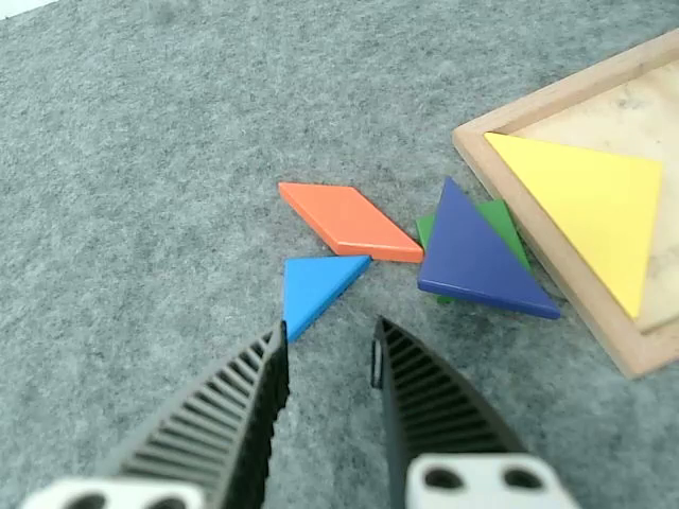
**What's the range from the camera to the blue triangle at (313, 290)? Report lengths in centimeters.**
17.7 cm

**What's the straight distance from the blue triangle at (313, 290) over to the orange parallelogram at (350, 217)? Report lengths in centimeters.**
3.3 cm

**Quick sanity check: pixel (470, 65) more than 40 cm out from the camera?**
No

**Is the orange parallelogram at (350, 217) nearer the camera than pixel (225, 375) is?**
No

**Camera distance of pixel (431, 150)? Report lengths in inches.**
8.1 in

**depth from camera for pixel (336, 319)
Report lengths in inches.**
6.9 in

